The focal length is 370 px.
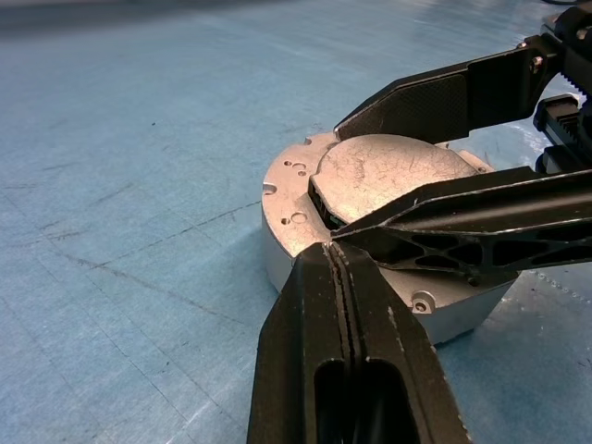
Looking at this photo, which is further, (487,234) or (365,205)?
(365,205)

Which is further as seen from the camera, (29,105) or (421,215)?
(29,105)

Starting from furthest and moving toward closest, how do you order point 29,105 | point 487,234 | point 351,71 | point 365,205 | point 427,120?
point 351,71
point 29,105
point 427,120
point 365,205
point 487,234

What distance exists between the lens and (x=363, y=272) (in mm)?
84

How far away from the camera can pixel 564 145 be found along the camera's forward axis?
12.3 centimetres

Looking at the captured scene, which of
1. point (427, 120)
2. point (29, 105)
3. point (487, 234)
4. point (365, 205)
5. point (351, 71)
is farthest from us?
point (351, 71)

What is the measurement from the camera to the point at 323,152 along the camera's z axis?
14.2cm

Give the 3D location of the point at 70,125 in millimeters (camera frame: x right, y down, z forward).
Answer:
(-138, -62, 219)

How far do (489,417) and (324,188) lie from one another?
8.8cm

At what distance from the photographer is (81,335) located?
0.117m

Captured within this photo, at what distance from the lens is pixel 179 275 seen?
0.140 m

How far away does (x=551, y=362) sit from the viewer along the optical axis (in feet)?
0.414

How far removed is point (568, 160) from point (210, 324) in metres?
0.132

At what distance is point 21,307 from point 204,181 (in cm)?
9.4

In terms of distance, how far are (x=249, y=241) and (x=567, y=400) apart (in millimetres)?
126

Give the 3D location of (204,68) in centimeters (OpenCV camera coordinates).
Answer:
(-7.9, -13.6, 30.9)

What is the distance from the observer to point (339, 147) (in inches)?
5.18

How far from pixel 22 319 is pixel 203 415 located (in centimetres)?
7.1

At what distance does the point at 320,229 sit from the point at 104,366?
0.079 meters

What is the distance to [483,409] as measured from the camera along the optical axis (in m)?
0.112

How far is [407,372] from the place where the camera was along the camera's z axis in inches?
2.24

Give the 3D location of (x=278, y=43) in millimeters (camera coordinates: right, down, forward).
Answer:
(-18, -193, 378)

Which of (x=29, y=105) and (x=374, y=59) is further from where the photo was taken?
(x=374, y=59)
